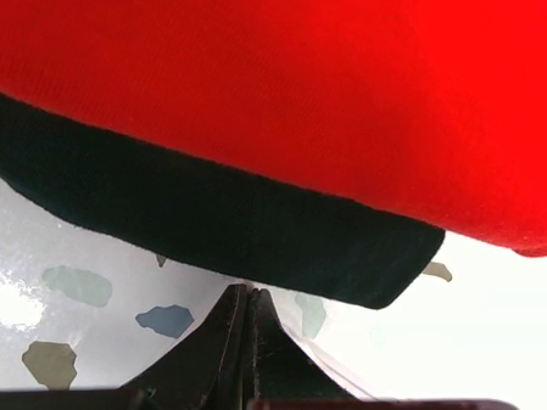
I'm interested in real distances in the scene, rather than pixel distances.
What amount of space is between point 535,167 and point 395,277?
4.6 cm

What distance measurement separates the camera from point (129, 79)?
68 millimetres

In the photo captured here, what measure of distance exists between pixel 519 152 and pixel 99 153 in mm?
81

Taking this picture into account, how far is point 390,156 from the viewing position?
81mm

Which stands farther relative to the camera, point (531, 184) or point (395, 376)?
point (395, 376)

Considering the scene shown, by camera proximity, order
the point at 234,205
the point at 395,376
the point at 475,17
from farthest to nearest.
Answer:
the point at 395,376 > the point at 234,205 > the point at 475,17

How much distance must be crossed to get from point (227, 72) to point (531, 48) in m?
0.053

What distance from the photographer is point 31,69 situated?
65mm

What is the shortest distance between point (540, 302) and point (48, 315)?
17.9 centimetres

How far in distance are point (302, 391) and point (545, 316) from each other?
15.4cm

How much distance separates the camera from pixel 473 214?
93 millimetres

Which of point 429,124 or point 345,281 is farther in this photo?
point 345,281

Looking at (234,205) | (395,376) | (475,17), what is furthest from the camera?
(395,376)

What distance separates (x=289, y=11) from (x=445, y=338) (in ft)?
0.482

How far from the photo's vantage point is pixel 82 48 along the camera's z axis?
0.064m

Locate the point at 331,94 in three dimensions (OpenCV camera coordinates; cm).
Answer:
(0.9, -1.7, 7.4)

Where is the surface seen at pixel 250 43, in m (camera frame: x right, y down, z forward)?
(-0.003, -0.023, 0.068)

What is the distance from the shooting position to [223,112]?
0.072 meters

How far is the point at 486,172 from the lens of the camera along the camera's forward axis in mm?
87

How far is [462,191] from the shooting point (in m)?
0.088

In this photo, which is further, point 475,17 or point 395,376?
point 395,376

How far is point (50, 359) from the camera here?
0.482 feet

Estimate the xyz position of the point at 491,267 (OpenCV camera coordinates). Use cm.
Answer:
(8.2, 2.4, 17.8)
